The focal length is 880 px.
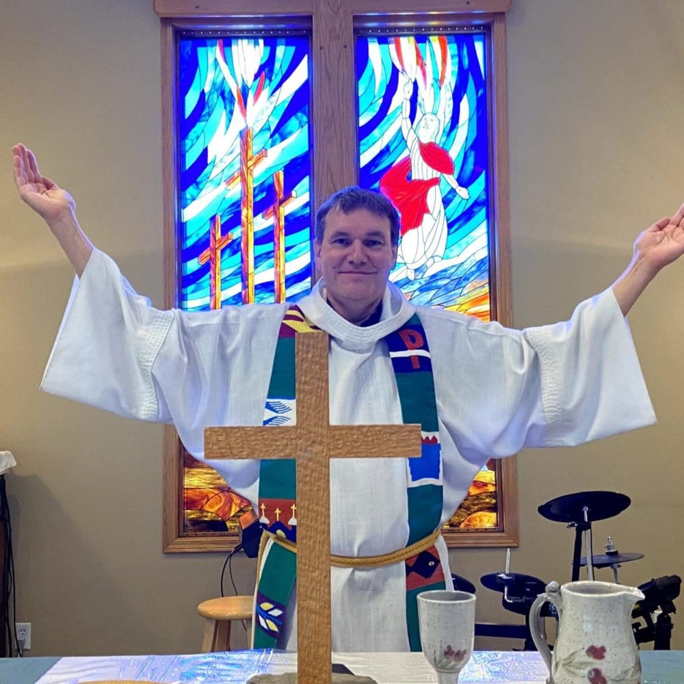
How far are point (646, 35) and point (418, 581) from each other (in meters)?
3.51

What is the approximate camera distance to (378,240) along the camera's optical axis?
2.24 meters

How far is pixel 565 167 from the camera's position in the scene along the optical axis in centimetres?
443

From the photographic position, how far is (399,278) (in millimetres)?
4453

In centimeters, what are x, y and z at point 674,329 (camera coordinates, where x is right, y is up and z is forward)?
(164, 6, 435)

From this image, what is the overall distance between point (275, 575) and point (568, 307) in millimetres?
2741

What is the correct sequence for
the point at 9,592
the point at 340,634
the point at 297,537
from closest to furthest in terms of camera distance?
the point at 297,537, the point at 340,634, the point at 9,592

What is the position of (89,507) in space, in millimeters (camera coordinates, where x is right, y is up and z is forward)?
(-1215, -798, 4246)

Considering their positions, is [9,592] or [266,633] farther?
[9,592]

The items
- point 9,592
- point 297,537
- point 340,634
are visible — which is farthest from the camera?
point 9,592

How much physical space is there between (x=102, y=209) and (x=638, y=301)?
8.80 feet

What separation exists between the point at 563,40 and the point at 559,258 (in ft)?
3.67

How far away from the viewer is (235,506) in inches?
170

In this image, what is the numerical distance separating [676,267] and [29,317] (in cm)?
320

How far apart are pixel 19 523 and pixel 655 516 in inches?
120

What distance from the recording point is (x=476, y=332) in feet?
7.57

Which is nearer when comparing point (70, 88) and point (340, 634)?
point (340, 634)

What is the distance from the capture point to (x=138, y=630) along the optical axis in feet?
13.8

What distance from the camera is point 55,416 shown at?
429 cm

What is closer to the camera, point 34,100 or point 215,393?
point 215,393

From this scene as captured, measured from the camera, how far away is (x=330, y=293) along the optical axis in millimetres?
2283

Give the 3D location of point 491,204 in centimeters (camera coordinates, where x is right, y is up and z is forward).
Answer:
(76, 70, 448)

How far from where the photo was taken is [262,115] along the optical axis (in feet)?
15.0
